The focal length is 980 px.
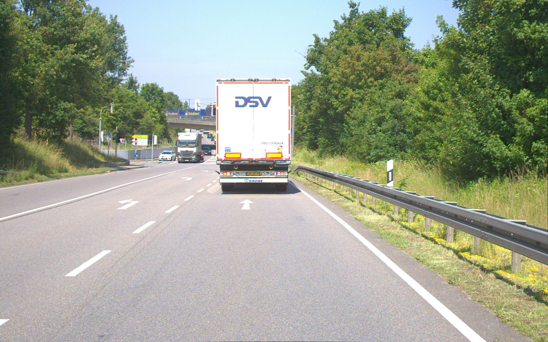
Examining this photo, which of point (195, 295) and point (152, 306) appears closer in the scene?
point (152, 306)

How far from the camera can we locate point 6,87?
1923 inches

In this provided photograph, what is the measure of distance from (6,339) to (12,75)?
4142 centimetres

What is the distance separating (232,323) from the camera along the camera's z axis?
849 cm

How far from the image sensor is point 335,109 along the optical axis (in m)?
76.5

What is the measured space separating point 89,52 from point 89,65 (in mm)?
1433

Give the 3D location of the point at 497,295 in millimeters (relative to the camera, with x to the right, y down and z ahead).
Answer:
(2315, 1307, 10040)

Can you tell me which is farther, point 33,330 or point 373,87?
point 373,87

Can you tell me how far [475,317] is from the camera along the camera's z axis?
891 centimetres

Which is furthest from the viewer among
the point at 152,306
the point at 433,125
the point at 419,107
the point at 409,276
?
the point at 419,107

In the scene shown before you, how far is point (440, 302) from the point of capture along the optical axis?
383 inches

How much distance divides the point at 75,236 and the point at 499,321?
31.1 ft

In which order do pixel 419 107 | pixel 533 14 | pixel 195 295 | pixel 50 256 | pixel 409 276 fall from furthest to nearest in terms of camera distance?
1. pixel 419 107
2. pixel 533 14
3. pixel 50 256
4. pixel 409 276
5. pixel 195 295

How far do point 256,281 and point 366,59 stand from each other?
59.1 meters

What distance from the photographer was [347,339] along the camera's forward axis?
7.93m

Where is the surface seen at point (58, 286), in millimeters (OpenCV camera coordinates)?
(-2346, 1301, 10730)

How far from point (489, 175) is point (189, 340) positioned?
21905 mm

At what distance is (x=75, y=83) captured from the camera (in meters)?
70.3

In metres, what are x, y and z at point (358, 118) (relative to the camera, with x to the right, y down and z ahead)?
(6.14, -3.44, 69.39)

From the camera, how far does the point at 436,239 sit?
15.9 meters

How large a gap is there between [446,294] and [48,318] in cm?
415

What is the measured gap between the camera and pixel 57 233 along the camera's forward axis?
56.7ft
